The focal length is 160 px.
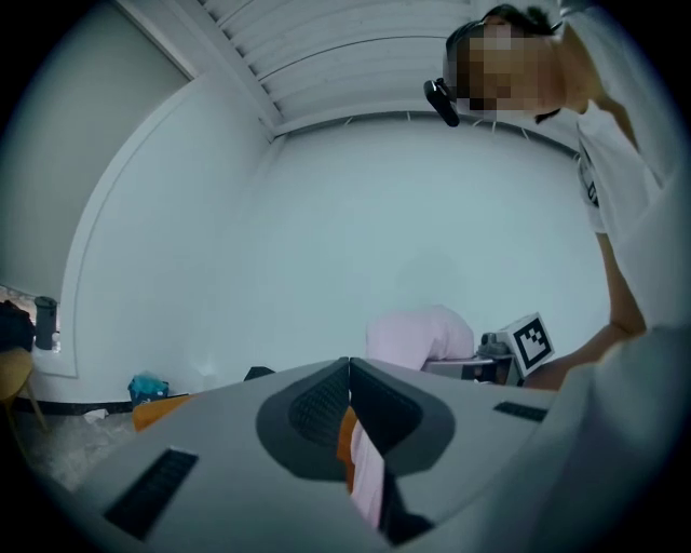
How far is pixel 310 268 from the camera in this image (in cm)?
88.4

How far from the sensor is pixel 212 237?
1018 millimetres

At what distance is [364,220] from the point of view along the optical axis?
0.871 meters

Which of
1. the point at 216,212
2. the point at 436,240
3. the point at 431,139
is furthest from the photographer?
the point at 216,212

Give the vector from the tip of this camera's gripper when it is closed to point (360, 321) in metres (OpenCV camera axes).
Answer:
(0.060, 0.152, 0.628)

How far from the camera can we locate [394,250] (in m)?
0.780

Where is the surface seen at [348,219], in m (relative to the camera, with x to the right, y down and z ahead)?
(0.016, -0.328, 0.901)

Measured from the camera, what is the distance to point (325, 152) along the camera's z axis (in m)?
1.130

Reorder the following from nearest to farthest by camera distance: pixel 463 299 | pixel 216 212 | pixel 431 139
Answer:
pixel 463 299 → pixel 431 139 → pixel 216 212

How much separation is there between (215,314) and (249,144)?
4.930 ft

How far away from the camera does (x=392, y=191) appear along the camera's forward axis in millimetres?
867

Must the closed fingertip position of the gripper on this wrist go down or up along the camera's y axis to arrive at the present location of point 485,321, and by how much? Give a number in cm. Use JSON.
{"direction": "down", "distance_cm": 14.0}

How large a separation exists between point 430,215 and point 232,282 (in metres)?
1.334

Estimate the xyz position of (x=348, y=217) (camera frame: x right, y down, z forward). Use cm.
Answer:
(1.6, -34.2, 90.4)

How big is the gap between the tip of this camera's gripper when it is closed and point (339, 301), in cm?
68.3

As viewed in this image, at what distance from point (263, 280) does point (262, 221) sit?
464 millimetres

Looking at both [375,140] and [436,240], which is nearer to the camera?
[436,240]

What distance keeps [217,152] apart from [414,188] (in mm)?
1454

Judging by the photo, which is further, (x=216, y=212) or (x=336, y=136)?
(x=336, y=136)

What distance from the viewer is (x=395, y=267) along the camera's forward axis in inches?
29.81

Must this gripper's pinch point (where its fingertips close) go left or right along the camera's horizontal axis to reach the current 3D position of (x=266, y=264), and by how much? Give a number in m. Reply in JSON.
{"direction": "left", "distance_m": 0.516}

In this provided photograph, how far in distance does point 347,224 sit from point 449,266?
1.894ft

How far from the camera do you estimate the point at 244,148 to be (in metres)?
1.080

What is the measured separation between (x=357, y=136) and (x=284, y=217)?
0.905 m

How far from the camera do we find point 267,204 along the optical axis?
114.0cm

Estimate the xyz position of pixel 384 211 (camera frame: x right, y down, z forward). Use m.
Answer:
(0.218, -0.365, 0.850)

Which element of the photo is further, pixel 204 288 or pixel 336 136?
pixel 336 136
